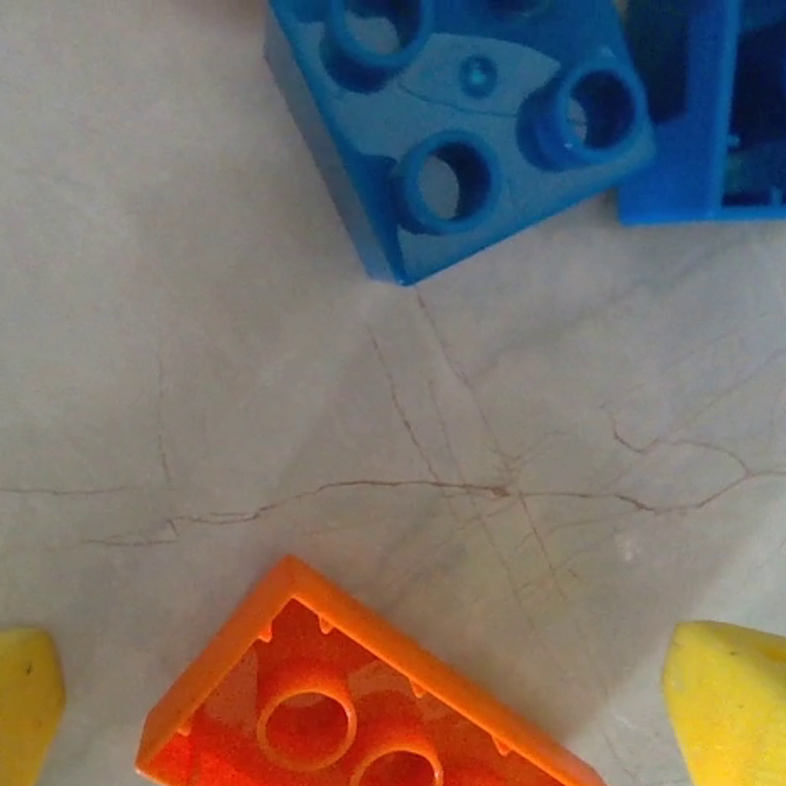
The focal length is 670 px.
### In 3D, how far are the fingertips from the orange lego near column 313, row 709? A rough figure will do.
It measures 1 cm.

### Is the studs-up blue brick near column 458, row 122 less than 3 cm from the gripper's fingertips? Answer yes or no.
No.

